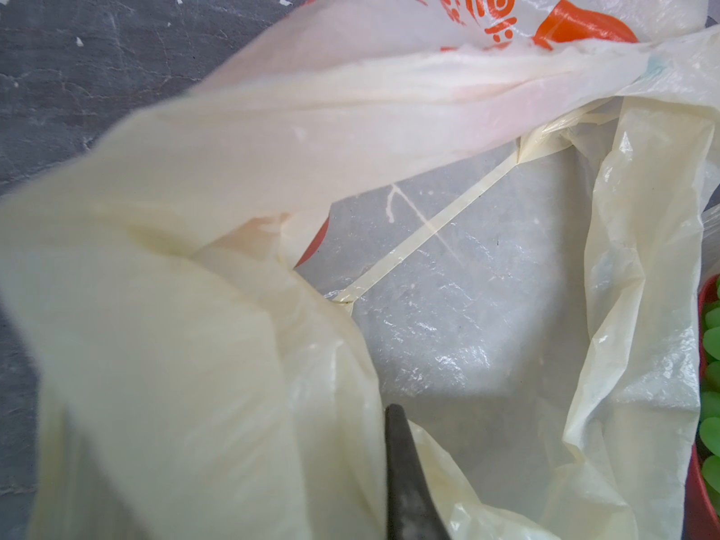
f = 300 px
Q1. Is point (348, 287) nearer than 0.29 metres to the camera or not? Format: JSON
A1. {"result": true}

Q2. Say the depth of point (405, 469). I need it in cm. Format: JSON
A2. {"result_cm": 6.7}

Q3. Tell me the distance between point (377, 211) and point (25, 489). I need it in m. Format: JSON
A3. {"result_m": 0.181}

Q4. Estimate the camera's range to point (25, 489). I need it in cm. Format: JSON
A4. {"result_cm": 12.7}

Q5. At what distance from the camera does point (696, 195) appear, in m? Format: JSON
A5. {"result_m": 0.148}

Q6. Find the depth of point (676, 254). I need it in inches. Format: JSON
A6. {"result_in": 5.9}

